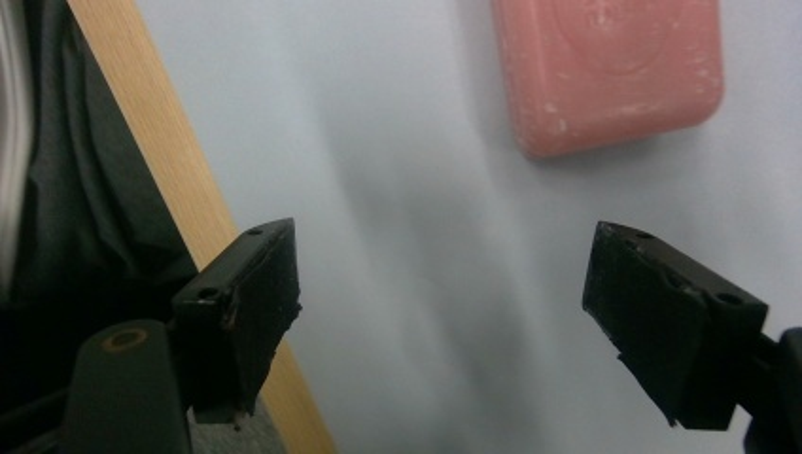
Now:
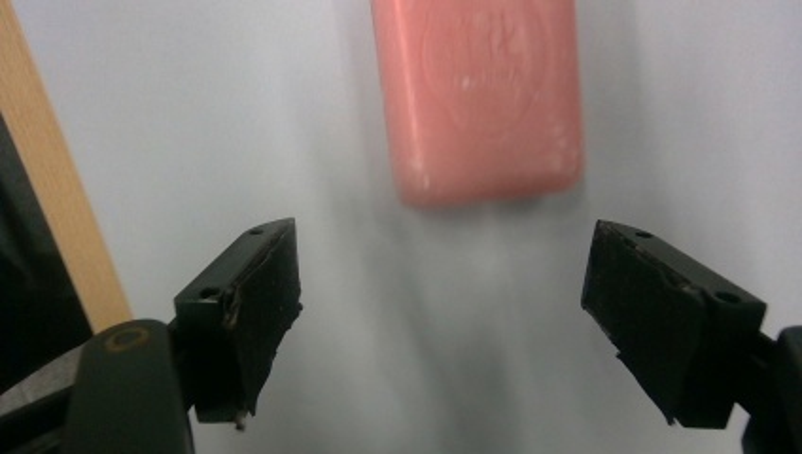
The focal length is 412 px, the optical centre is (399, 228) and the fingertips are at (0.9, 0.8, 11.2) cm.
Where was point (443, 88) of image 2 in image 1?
[577, 28]
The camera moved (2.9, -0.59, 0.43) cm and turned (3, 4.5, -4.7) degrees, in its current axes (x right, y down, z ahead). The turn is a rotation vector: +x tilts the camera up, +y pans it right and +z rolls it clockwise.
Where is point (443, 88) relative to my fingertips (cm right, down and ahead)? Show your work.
Same point in image 1: (577, 28)
Lens distortion: small
Corrected for the turn = (577, 28) rotated by (-3, -4.5, 4.7) degrees = (550, 73)
Shift in x = 550 - 443 = 107 px
Pixels from centre = 550 - 399 = 151 px
Depth = (focal length * move right - pixels from centre * move ahead) / shift = (412 * 2.9 - 151 * 0.43) / 107 = (1194.8 - 64.93) / 107 = 1129.87 / 107 = 10.6 cm
Right of the camera = (x - centre x) * depth / focal length = (443 - 399) * 10.6 / 412 = 1.1 cm
Down from the camera = (y - centre y) * depth / focal length = (88 - 228) * 10.6 / 412 = -3.6 cm
From the fingertips = (right, down, depth) - fingertips = (1.1, -3.6, 10.6) - (0.9, 0.8, 11.2) = (0.2, -4.4, -0.6) cm
If I closed now, would that point be between the fingertips? no
